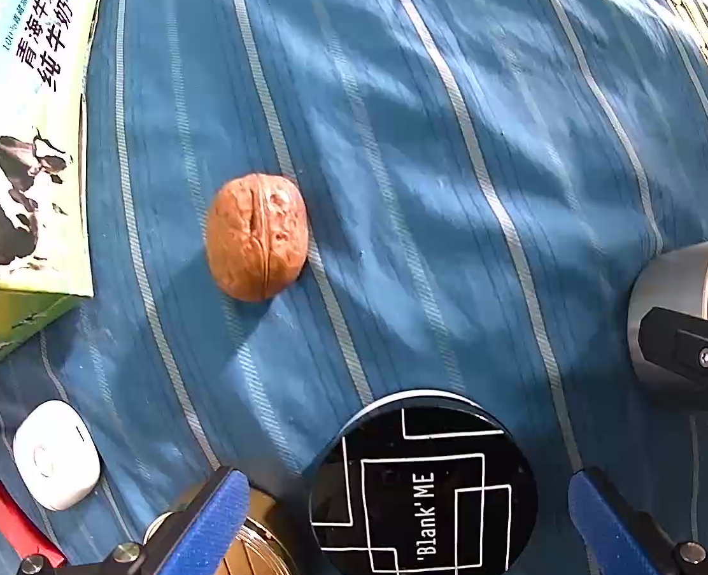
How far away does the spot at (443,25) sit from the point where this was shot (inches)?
7.0in.

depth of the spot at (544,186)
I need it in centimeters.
17.6cm.

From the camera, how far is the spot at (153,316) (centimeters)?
18.1cm.

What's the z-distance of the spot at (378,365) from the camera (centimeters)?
17.2cm.

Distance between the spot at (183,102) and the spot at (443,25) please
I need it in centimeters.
14.5cm.

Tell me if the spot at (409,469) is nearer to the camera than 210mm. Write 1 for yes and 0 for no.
1

